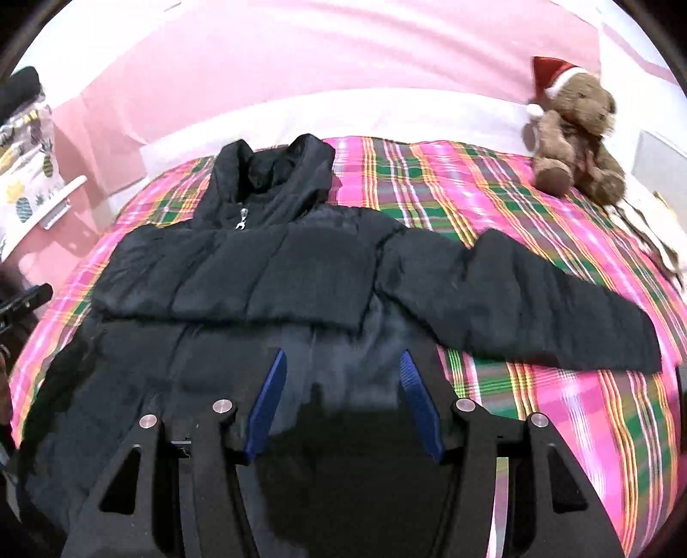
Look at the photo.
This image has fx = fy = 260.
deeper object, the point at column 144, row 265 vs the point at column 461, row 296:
The point at column 144, row 265.
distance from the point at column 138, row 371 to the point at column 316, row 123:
76 cm.
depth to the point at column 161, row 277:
26 cm.
